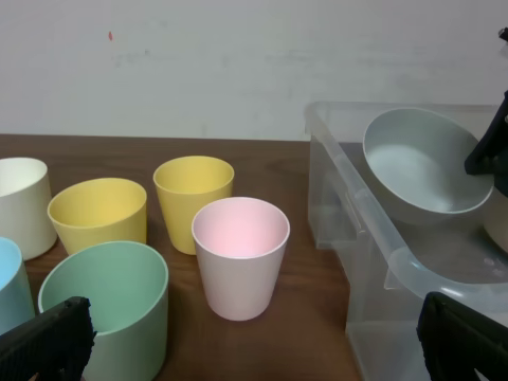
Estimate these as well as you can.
[request] Which side of the frame should the arm head for if it wants to touch the mint cup at column 115, row 274: right or left?
[reply] left
[request] So that the arms' paths don't cross, which object should the right-hand arm in the image handle, the pink cup at column 240, row 223 or the mint cup at column 115, row 274?
[reply] the pink cup
